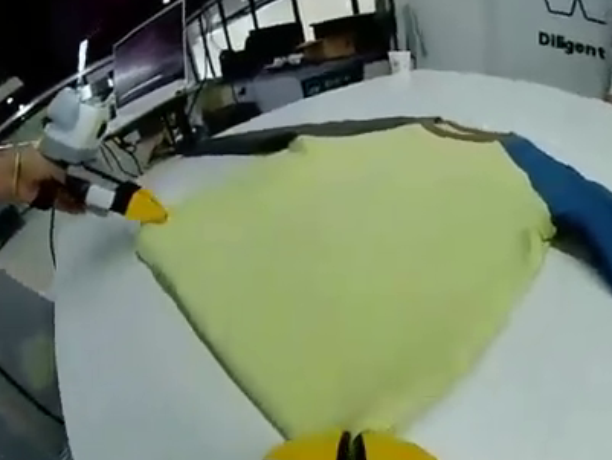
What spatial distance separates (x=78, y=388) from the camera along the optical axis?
0.477 ft

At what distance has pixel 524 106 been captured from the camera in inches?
17.50

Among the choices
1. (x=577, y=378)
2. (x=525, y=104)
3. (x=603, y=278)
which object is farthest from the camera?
(x=525, y=104)

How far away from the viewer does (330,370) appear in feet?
0.483

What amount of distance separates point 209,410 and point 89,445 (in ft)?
0.267

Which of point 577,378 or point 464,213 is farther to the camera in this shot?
point 464,213

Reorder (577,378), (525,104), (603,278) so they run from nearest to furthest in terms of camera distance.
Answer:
1. (577,378)
2. (603,278)
3. (525,104)

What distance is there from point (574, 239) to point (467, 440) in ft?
0.635

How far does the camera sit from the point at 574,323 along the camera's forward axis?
14.1 cm

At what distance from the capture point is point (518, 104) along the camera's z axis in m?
0.447

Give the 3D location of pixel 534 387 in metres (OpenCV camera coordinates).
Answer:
(0.116, 0.076, 0.118)

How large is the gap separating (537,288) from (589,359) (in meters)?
0.059

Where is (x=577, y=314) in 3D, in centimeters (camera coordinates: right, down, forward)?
(17.0, 4.6, 14.5)

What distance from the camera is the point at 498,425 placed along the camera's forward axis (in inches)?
4.27

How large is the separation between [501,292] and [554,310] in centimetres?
4.0

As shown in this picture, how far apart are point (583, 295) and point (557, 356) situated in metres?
0.061

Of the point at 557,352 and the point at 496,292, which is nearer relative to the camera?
the point at 557,352

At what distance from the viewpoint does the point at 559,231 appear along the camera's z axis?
20.4 cm

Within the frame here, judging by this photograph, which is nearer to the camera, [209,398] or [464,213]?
[209,398]

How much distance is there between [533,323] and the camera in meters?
0.147

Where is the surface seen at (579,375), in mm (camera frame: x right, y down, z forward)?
(149, 73, 116)

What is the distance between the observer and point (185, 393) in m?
0.142
